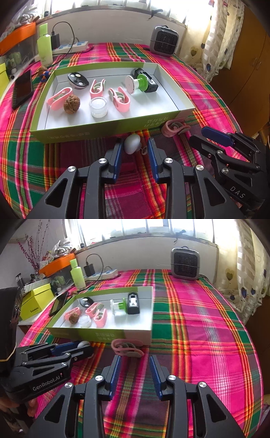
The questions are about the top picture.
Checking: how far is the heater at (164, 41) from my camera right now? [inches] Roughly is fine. Approx. 13 in
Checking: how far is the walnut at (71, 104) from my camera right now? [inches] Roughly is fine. Approx. 5 in
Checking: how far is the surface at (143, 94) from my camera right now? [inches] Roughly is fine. Approx. 8 in
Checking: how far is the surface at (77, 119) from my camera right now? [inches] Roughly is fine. Approx. 5 in
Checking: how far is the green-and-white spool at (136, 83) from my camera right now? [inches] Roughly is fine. Approx. 7 in
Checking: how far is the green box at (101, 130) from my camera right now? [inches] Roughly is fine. Approx. 5 in
